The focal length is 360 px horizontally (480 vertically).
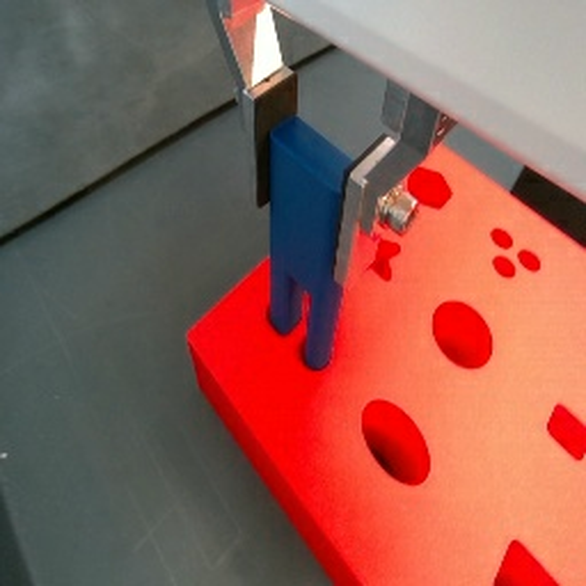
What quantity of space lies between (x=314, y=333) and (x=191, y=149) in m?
0.230

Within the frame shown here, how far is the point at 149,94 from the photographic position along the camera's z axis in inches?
12.82

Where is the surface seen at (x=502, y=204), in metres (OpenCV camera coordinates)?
(0.156, -0.049, 0.256)

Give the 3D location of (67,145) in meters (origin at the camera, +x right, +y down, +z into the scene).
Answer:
(-0.181, -0.093, 0.294)

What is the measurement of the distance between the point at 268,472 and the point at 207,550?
0.050 m

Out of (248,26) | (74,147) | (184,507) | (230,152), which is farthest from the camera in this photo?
(230,152)

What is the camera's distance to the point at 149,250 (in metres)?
0.283

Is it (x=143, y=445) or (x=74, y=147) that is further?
(x=74, y=147)

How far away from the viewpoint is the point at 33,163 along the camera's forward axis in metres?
0.282

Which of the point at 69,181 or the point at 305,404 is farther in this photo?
the point at 69,181

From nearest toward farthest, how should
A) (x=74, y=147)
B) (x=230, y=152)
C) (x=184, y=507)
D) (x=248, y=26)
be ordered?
(x=248, y=26), (x=184, y=507), (x=74, y=147), (x=230, y=152)

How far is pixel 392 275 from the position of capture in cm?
22.1

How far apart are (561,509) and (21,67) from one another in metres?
0.405

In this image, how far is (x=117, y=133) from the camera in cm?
31.4

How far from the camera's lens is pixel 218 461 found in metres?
0.213

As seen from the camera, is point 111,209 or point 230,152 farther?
point 230,152

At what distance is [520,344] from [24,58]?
0.379 meters

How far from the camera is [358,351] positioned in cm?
19.6

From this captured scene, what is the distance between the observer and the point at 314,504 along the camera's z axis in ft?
0.522

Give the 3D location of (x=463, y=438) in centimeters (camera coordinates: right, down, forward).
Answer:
(8.8, 5.3, 17.6)

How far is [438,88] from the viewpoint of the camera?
0.217 ft

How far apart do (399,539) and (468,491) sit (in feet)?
0.126

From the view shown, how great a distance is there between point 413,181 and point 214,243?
161mm
